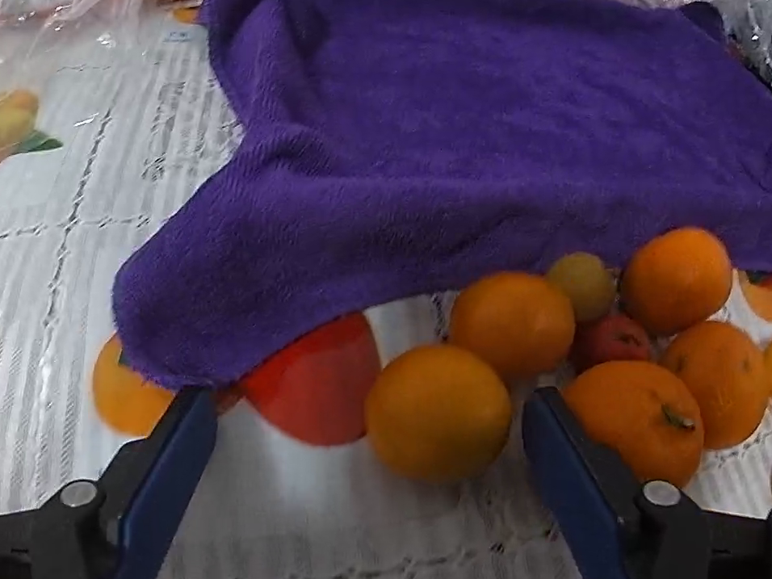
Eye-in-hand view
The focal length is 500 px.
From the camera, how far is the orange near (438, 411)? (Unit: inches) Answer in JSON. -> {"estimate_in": 4.1}
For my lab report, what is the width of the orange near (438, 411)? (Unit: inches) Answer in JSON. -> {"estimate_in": 1.3}
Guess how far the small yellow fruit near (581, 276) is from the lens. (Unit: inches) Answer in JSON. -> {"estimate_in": 5.5}
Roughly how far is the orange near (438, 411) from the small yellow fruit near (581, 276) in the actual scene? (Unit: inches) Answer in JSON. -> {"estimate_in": 2.6}
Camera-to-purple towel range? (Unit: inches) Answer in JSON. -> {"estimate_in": 8.1}
